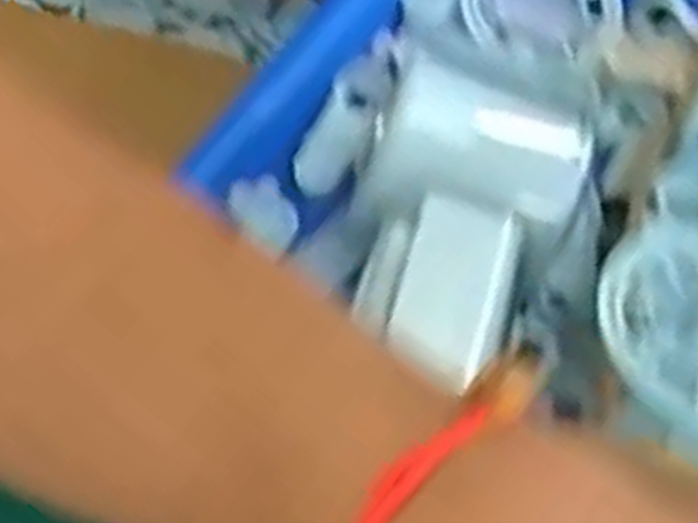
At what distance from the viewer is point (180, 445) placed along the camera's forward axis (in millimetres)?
231

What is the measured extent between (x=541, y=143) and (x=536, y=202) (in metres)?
0.017

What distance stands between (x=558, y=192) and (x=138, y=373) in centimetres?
16.3

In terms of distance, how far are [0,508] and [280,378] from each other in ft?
0.406

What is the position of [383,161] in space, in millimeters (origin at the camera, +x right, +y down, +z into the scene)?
(10, -29, 372)

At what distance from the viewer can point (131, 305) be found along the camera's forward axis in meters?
0.239

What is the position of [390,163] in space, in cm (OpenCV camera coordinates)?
(1.2, -2.8, 37.1)

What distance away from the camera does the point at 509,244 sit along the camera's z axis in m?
0.358

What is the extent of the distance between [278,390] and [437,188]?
14.5cm

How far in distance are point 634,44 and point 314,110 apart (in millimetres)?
123

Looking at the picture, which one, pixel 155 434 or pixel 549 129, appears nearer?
pixel 155 434

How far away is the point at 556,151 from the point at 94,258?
161 millimetres

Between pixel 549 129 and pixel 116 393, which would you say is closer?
pixel 116 393

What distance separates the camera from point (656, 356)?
31.1cm

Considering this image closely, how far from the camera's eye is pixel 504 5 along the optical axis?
46.5 cm

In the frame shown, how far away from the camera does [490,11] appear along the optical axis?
1.522 ft

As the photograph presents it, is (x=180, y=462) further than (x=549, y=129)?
No

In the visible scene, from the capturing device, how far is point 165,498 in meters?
0.236

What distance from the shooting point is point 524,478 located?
0.208 meters

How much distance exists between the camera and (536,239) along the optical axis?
1.193ft

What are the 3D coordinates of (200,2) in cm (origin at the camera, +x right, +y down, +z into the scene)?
(-11.0, -19.2, 95.3)
